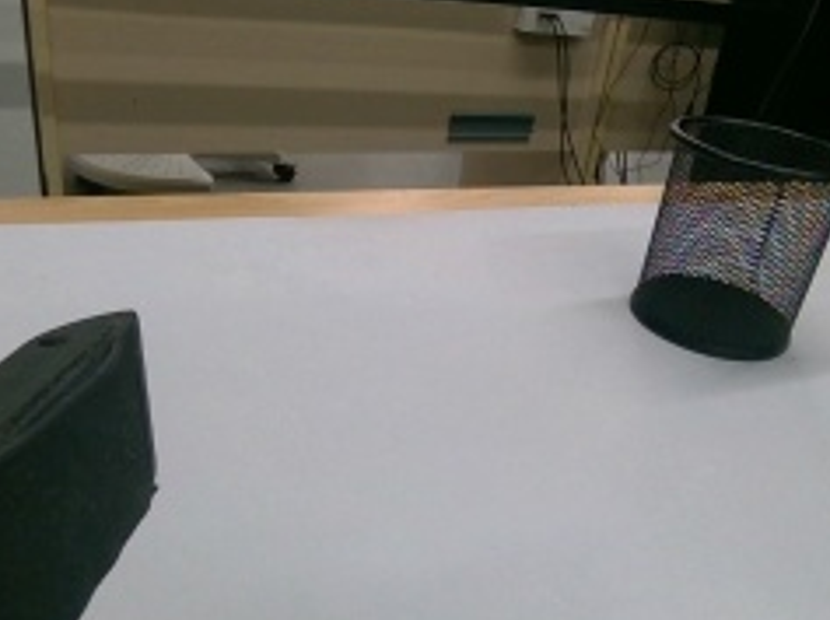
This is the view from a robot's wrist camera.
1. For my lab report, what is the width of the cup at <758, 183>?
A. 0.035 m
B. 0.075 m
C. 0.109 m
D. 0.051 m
B.
